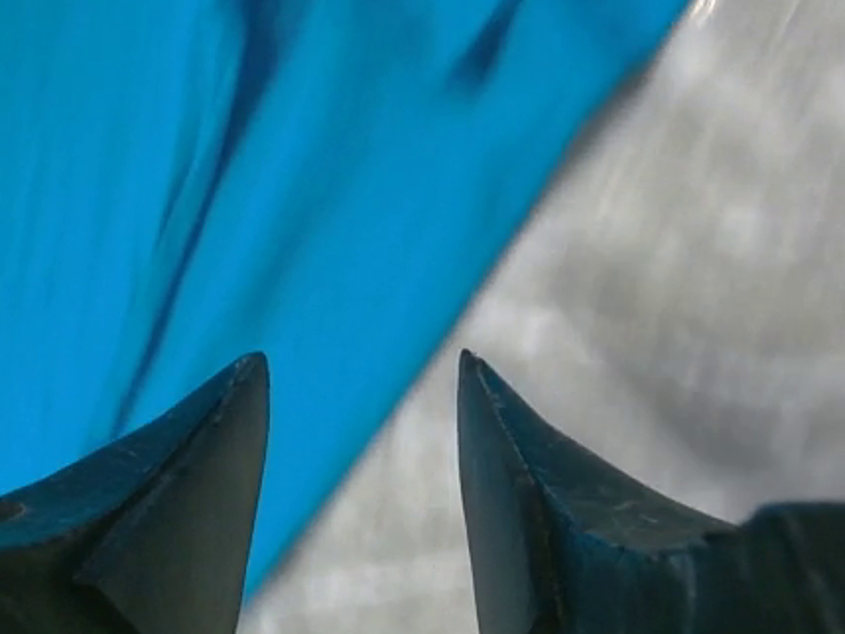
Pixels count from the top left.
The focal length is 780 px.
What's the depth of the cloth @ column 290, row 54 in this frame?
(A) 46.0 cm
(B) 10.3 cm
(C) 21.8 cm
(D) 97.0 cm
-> (C) 21.8 cm
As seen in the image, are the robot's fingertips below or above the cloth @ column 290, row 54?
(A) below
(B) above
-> (A) below
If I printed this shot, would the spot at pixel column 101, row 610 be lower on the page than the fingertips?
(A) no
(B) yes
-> (B) yes
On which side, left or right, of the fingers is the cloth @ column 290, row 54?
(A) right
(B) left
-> (B) left
